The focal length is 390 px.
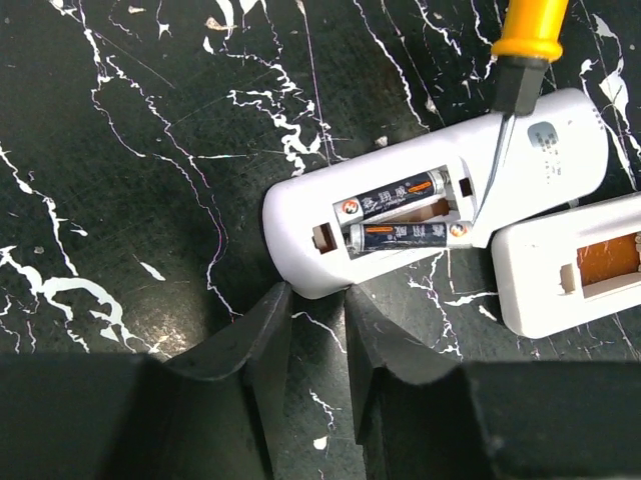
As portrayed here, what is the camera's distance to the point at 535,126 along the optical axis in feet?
0.480

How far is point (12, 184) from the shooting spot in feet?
0.429

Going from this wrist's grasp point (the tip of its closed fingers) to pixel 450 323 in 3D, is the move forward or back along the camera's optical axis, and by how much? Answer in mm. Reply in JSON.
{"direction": "forward", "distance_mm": 20}

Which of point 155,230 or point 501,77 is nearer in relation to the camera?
point 501,77

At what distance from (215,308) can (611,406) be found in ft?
0.435

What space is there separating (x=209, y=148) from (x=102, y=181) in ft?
0.128

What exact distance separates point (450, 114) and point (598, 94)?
0.079 meters

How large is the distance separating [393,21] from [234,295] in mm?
127

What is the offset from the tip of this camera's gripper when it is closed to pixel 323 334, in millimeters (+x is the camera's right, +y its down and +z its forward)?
(2, 17, 8)

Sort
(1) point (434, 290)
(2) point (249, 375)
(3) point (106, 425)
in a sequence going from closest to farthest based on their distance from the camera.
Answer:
(3) point (106, 425), (2) point (249, 375), (1) point (434, 290)

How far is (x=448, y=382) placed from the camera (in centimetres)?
3.9

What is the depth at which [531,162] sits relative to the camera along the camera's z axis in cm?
14.5

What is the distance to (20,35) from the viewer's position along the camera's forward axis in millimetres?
130

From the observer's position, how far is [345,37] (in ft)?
0.506

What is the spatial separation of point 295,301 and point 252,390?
0.268ft

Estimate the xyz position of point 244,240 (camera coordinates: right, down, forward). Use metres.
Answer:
(-0.029, -0.001, 0.149)

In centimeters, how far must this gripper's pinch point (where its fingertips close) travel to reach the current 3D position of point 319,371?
3.3

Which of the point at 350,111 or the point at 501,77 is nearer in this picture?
the point at 501,77

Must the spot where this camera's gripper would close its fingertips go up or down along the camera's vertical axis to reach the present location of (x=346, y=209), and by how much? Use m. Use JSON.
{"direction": "up", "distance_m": 0.031}

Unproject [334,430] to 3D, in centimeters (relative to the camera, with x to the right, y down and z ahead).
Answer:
(0.5, 7.7, 15.9)

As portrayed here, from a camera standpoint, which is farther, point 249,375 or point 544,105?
point 544,105

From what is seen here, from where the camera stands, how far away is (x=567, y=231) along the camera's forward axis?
0.157 m

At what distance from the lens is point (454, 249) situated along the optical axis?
0.552 ft

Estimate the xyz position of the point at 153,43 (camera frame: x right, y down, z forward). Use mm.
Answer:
(-60, -72, 139)

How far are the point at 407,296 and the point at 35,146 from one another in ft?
0.486

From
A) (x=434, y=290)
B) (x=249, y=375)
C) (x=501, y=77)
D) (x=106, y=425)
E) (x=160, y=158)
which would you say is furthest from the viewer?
(x=434, y=290)

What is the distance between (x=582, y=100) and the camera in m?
0.154
